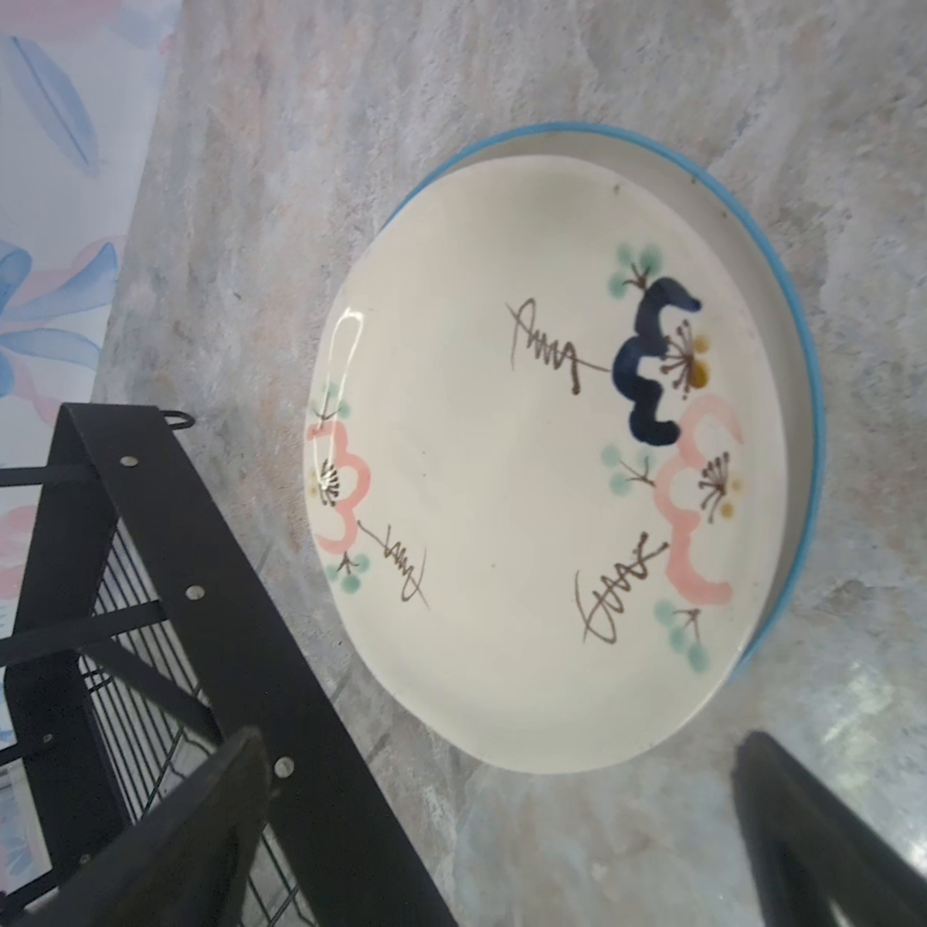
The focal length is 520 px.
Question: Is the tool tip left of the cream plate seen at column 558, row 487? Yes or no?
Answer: yes

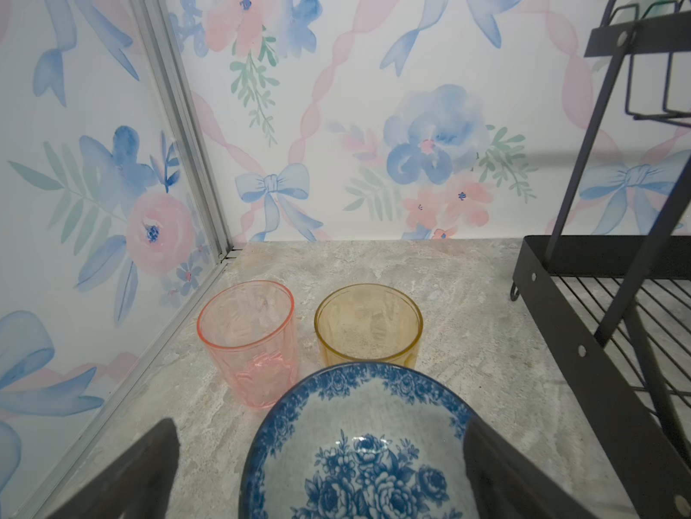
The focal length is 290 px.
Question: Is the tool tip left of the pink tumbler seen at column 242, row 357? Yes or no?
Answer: no

